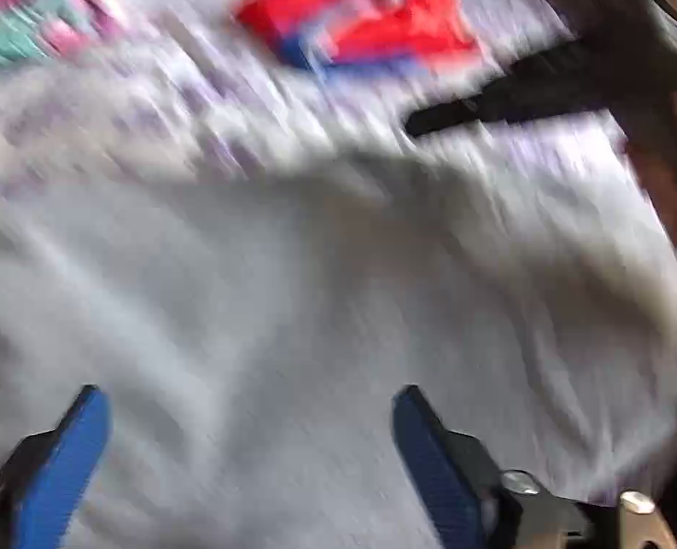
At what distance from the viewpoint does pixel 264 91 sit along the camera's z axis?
1.167 ft

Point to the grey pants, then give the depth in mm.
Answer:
(254, 310), 198 mm

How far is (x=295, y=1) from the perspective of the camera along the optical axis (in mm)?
427

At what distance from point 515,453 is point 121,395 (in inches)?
6.57

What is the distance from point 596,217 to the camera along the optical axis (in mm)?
279

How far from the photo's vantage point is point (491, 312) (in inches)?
8.32

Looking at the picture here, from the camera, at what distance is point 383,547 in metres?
0.144

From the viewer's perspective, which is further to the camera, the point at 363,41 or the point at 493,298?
the point at 363,41

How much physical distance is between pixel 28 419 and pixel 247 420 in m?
0.095

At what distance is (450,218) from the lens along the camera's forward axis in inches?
9.66

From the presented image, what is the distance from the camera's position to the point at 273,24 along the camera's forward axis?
40.6 centimetres

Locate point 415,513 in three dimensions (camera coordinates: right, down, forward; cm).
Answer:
(3.3, 9.0, 15.3)

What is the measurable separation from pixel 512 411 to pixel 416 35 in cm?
37.4

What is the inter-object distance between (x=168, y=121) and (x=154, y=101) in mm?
35

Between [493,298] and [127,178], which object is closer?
[493,298]

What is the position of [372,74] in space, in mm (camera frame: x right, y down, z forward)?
(38, -187, 394)

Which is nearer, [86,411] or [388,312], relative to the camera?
[86,411]

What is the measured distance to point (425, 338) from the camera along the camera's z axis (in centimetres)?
19.8
